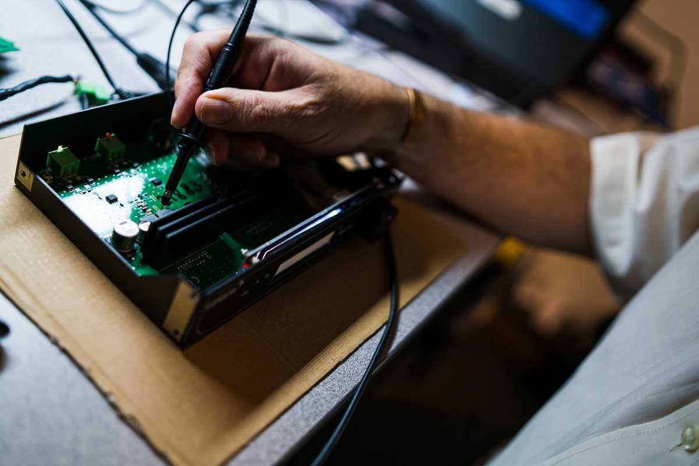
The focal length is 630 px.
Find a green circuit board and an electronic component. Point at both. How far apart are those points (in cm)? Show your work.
Green circuit board: pixel (141, 200), depth ≈ 38.9 cm
Electronic component: pixel (199, 216), depth ≈ 37.3 cm
Difference across the image ≈ 4.1 cm
Depth difference = 38.9 − 37.3 = 1.6 cm
Distance = √(difference across the image² + depth difference²) = √(4.1² + 1.6²) = 4.4 cm
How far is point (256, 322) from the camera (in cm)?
38.6
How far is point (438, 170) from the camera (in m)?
0.550
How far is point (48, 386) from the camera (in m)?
0.322
